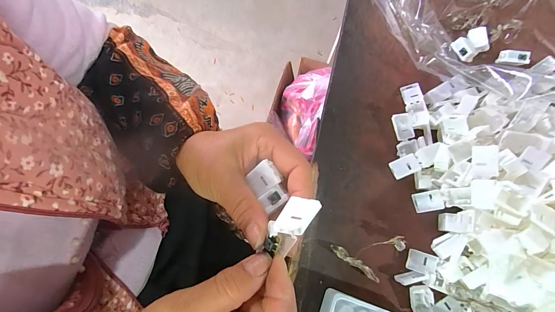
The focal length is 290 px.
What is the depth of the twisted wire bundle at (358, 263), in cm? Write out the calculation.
Edge pixels: (330, 245), (379, 280)
Physical size ≈ 5.9 cm
Size in the image = √((379 − 330)² + (280 − 245)²) = 60 px
Distance from the camera = focal length × physical size ÷ size in the image = 290 × 5.9 ÷ 60 = 28.5 cm
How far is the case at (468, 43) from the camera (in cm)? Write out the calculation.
Edge pixels: (453, 50), (486, 27)
Physical size ≈ 4.8 cm
Size in the image = √((486 − 453)² + (50 − 27)²) = 40 px
Distance from the camera = focal length × physical size ÷ size in the image = 290 × 4.8 ÷ 40 = 34.8 cm
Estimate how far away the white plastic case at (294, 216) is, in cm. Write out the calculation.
Edge pixels: (269, 236), (320, 202)
Physical size ≈ 3.6 cm
Size in the image = √((320 − 269)² + (236 − 202)²) = 61 px
Distance from the camera = focal length × physical size ÷ size in the image = 290 × 3.6 ÷ 61 = 17.1 cm
